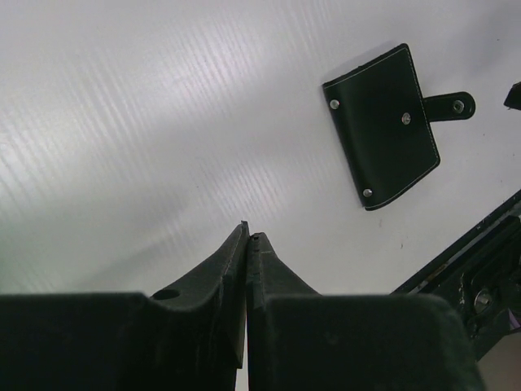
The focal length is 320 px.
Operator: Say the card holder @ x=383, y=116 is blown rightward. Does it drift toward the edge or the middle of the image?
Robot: The edge
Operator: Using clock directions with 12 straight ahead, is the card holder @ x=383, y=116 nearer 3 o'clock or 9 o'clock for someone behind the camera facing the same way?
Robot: 3 o'clock
